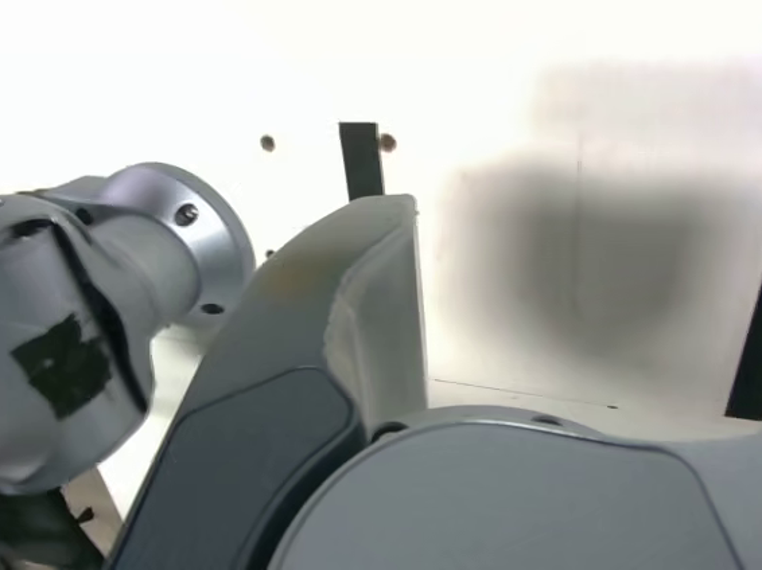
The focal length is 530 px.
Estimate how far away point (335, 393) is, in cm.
6.9
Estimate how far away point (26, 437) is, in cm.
21.1
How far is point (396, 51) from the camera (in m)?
0.228
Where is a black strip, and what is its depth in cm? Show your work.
Location: (362, 161)
Opposite edges: (343, 162), (380, 156)
Apparent size = √((380 − 343)² + (162 − 156)²) = 37 px
True size ≈ 1.9 cm
Distance = focal length × true size ÷ apparent size = 530 × 1.9 ÷ 37 = 27.2 cm
